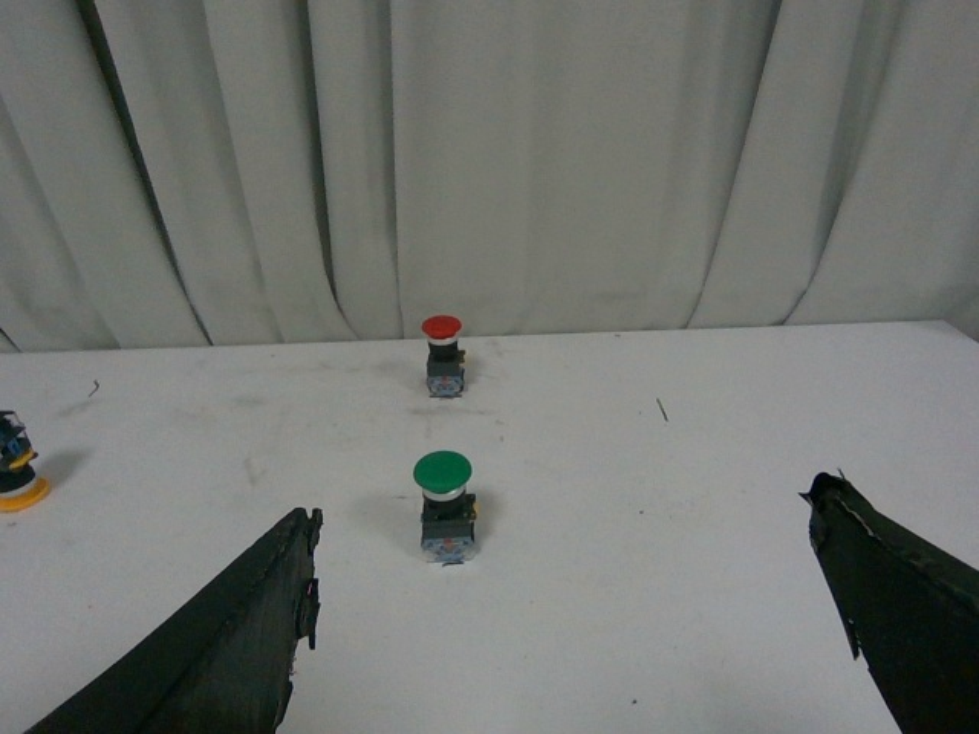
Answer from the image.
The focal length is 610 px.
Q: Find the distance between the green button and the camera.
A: approx. 0.404 m
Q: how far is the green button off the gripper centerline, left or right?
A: left 0.039 m
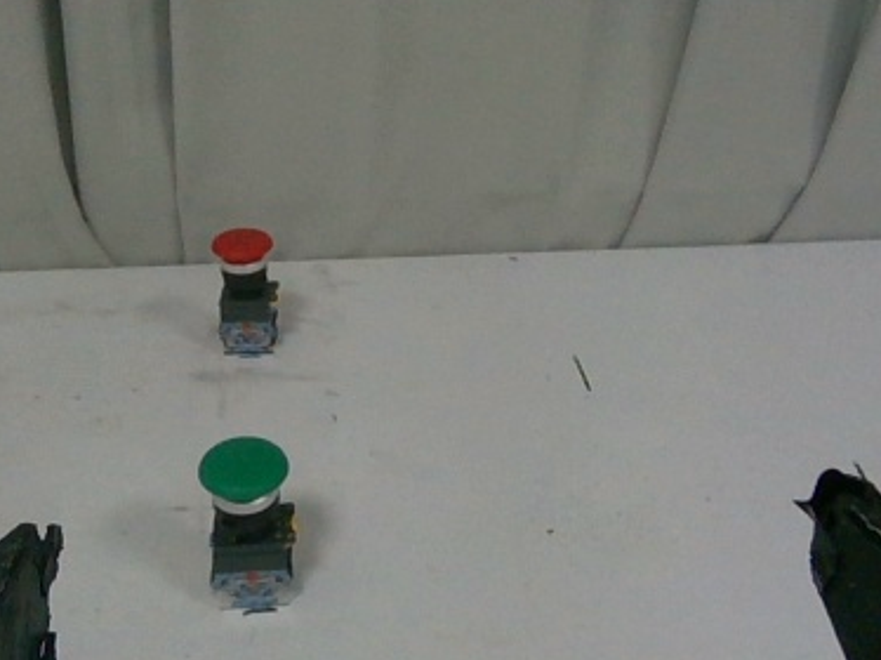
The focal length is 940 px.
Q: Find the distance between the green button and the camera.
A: approx. 0.404 m
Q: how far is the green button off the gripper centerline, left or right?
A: left 0.042 m
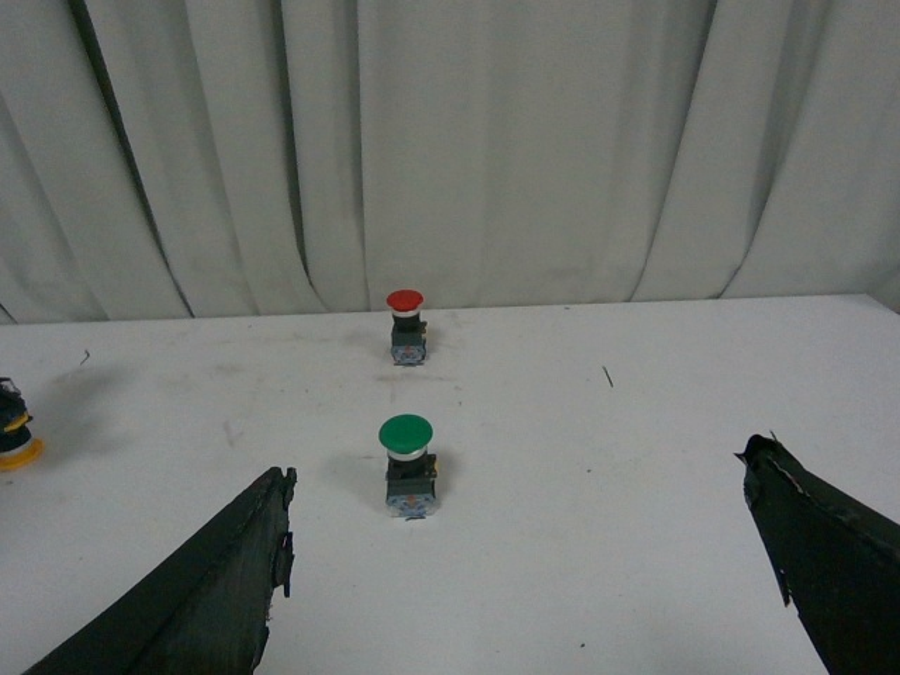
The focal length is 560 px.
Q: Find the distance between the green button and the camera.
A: approx. 0.404 m
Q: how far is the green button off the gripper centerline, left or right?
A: left 0.042 m
